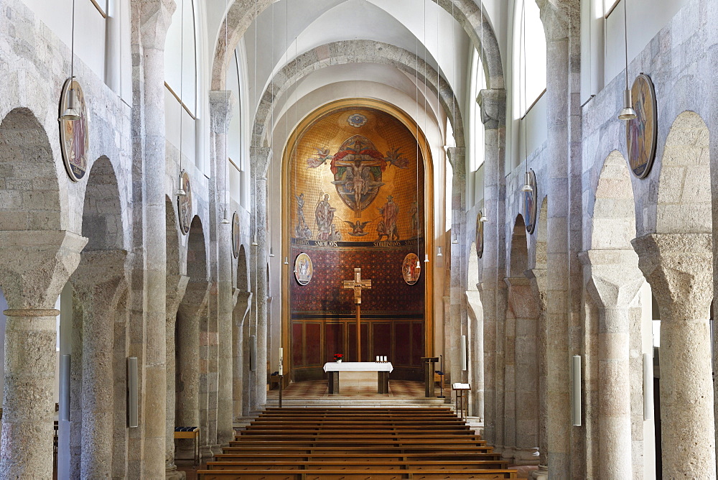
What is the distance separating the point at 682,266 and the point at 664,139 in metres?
1.38

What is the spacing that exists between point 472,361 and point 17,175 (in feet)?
50.3

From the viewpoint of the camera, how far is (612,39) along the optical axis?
10.2 m

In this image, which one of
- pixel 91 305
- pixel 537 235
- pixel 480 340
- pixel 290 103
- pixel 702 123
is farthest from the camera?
pixel 290 103

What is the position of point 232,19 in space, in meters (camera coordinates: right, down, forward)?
(-2.76, -4.83, 16.66)

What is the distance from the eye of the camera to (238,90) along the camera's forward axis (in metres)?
20.5

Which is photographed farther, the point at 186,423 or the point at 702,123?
the point at 186,423

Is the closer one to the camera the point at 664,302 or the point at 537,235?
the point at 664,302

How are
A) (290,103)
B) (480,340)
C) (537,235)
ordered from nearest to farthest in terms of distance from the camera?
(537,235), (480,340), (290,103)

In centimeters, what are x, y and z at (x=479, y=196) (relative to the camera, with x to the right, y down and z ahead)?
(324, -117, 2044)

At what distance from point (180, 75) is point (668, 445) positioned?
34.4ft

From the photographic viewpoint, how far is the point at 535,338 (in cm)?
1593

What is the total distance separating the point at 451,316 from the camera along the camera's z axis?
76.4 feet

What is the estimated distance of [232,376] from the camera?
20.2 metres

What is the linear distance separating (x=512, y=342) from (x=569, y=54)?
689cm

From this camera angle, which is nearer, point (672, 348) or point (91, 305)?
point (672, 348)

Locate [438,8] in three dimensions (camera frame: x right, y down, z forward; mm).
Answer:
(2127, -6209, 20359)

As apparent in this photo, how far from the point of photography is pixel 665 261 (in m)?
7.99

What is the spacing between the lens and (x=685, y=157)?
7.82 meters

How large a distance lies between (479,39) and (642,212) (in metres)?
9.68

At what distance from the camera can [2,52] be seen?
6586 millimetres

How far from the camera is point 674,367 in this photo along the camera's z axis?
7.88 m

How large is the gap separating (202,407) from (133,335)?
6414 mm
